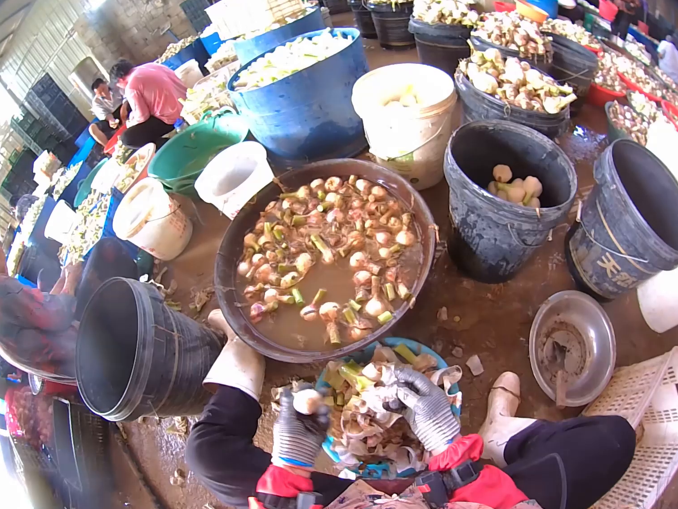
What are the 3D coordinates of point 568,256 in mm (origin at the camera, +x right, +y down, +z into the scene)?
(759, -3, 689)

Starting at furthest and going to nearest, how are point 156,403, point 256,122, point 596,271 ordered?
point 256,122 → point 596,271 → point 156,403

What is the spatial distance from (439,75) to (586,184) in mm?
702

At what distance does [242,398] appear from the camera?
0.551m

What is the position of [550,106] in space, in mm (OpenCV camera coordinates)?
(549, -395, 491)

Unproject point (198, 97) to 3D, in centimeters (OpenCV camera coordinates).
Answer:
(-80.7, -91.3, 127.4)

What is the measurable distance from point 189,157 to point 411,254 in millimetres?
1300

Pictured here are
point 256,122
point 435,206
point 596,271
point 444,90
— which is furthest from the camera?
point 435,206

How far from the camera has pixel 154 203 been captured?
2.986 feet

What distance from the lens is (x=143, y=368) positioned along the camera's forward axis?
1.421 ft

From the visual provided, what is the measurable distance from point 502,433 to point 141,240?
1352 mm

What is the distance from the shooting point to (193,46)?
221.4 centimetres

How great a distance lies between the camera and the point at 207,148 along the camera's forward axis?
4.437 feet

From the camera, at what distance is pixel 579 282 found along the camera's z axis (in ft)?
2.146

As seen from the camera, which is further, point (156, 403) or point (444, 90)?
point (444, 90)

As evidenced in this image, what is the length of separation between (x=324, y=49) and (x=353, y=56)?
25.1 cm

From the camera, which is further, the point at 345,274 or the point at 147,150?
the point at 147,150

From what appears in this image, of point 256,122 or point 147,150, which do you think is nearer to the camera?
point 256,122

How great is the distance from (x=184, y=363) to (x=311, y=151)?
0.877m

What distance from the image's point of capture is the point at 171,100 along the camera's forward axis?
4.598 ft

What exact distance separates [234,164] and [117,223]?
0.576 meters

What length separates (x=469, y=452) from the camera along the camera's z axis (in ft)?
0.986

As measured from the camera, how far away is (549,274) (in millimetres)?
704
